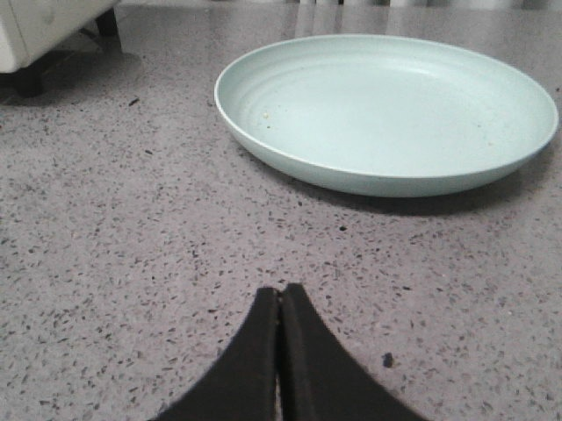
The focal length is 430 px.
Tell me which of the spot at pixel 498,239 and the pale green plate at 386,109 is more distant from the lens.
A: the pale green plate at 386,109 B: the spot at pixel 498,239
A
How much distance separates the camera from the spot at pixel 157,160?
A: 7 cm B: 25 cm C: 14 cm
B
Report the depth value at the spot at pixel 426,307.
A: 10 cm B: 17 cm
B
